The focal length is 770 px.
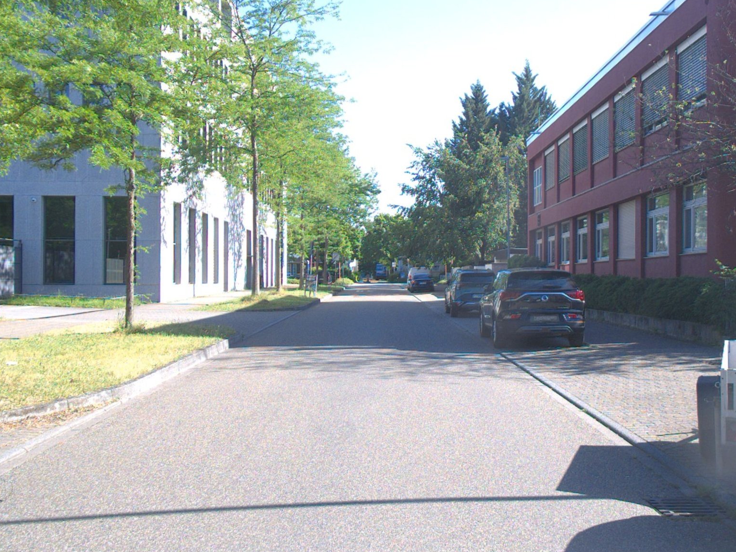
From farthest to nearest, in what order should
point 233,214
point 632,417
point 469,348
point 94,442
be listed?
point 233,214, point 469,348, point 632,417, point 94,442

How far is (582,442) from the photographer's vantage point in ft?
23.2

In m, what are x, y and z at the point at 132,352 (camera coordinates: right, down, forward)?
(-3.99, 1.23, 13.31)

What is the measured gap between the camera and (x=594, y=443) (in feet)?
23.1

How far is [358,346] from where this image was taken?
52.6 feet

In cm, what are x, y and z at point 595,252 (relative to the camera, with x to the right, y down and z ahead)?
(913, -92, 3064)

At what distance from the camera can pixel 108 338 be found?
15812 mm

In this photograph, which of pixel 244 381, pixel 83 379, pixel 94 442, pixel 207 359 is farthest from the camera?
pixel 207 359

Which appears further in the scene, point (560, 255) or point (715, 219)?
point (560, 255)

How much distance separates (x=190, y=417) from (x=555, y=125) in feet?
100

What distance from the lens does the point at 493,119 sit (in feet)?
205

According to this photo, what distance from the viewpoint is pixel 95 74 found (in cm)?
1475

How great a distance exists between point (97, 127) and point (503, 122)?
2009 inches

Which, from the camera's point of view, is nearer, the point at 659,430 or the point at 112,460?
the point at 112,460

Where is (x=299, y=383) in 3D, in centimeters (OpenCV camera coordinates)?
(-95, 142, 1077)

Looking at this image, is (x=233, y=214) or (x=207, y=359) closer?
(x=207, y=359)

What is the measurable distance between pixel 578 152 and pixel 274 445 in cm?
2892

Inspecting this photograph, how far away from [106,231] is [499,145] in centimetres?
3132

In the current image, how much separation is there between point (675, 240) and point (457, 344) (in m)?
8.88

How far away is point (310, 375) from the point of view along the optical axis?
11.7 meters

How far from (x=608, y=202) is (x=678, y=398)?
63.6 feet

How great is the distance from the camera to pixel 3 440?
291 inches

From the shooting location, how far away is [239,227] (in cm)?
5436
